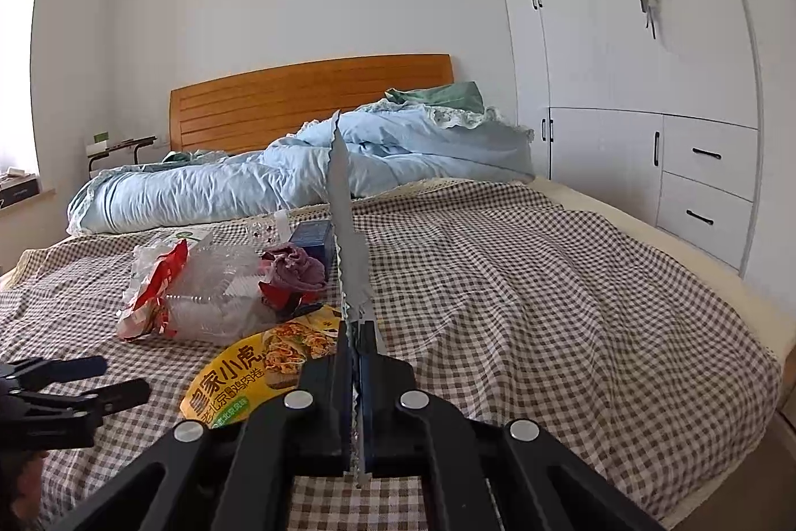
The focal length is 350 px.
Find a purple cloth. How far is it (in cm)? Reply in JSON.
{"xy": [294, 271], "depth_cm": 45.8}
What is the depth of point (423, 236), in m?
0.66
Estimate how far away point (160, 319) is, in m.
0.37
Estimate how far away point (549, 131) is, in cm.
164.8
